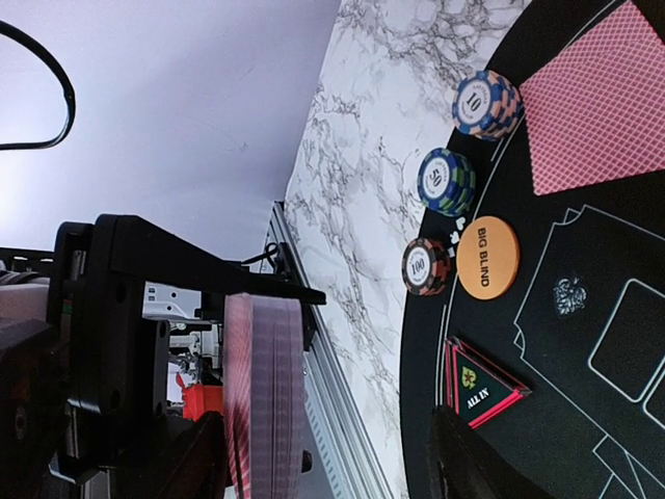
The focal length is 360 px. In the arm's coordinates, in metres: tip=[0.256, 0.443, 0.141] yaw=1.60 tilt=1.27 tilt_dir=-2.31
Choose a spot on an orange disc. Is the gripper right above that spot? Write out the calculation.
Orange disc: at (488, 250)
Where the gripper would land: (327, 429)
Gap right in the image ≈ -0.039 m (measured parallel to the ground, though from here the point appears right of the landing spot)
Gap up in the image ≈ 0.074 m
Image right, in the arm's axes = (cos(yaw), sin(yaw)) = (cos(1.60), sin(1.60)) = (-0.029, 1.000)
Image up, in the arm's axes = (-sin(yaw), cos(yaw)) = (-1.000, -0.029)
Move = gap right * image right + gap up * image up = -0.039 * (-0.029, 1.000) + 0.074 * (-1.000, -0.029) = (-0.073, -0.041) m
New position = tip + move = (0.256, 0.443) + (-0.073, -0.041) = (0.183, 0.402) m
Length of the move = sqrt((-0.073)^2 + (-0.041)^2) = 0.084 m
Lined up (within 0.02 m)? 0.084 >= 0.02, so no
